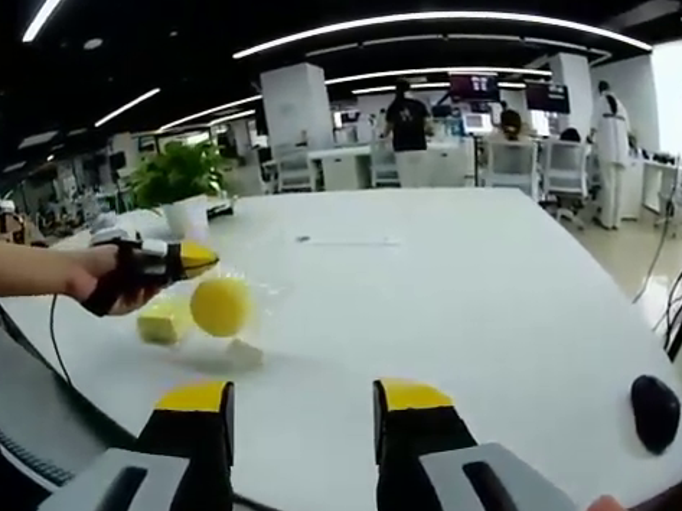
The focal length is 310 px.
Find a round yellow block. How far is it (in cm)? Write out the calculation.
Pixel: (221, 300)
Edge pixels: (220, 277), (220, 337)
Apparent size = 337 - 277 = 60 px
True size ≈ 7.3 cm
Distance = focal length · true size / apparent size = 310 · 7.3 / 60 = 37.7 cm
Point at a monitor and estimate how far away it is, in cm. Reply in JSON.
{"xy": [541, 95], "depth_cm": 225.6}
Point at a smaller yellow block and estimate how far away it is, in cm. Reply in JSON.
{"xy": [163, 322], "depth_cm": 41.8}
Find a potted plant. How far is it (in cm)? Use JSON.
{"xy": [176, 181], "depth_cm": 87.3}
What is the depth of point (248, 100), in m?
5.525
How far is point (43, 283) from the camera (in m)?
0.264
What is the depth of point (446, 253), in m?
0.566
